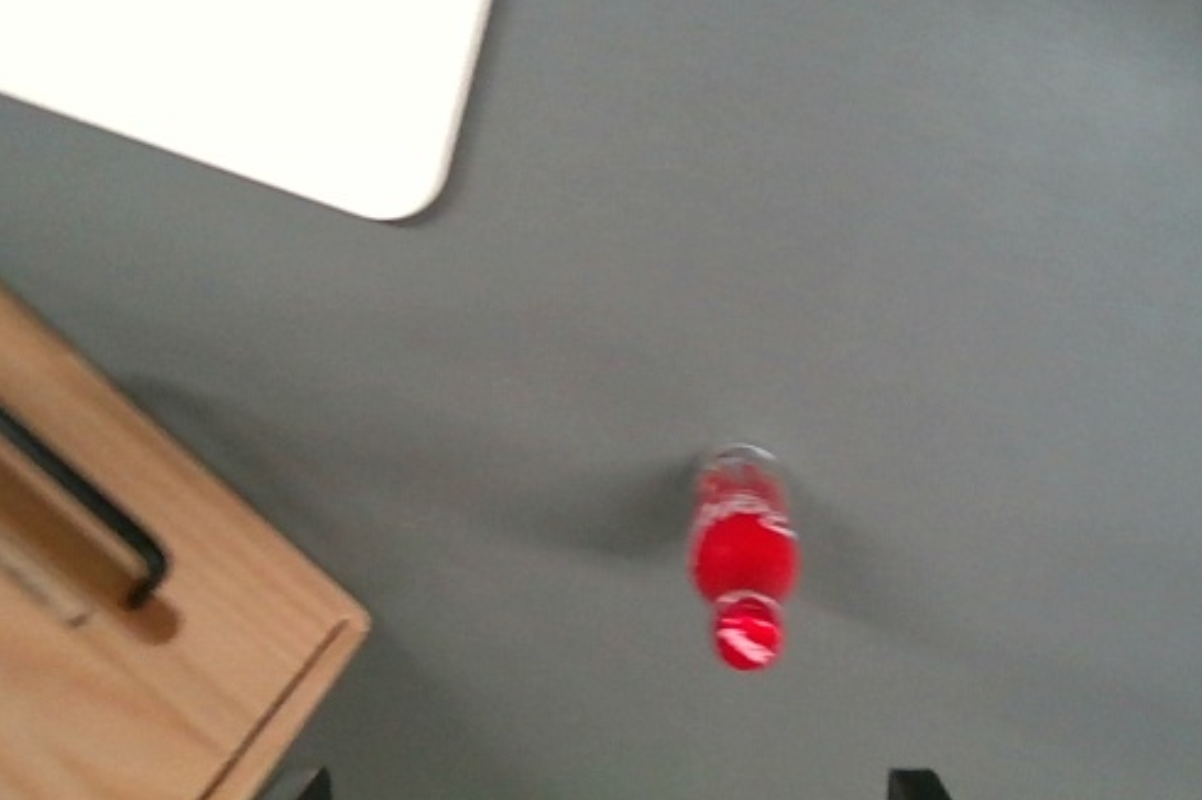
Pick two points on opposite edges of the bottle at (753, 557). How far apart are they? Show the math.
Real size ≈ 5.1 cm
Endpoints: (691, 557), (796, 557)
Size in pixels = 796 - 691 = 105 px
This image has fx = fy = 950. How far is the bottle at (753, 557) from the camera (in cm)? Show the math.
Distance = focal length · real size / size in pixels = 950 · 5.1 / 105 = 46.1 cm
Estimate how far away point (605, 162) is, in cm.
50.5
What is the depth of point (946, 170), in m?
0.501
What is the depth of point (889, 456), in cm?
55.6
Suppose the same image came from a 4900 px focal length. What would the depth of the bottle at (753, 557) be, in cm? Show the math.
Distance = focal length · real size / size in pixels = 4900 · 5.1 / 105 = 238.0 cm
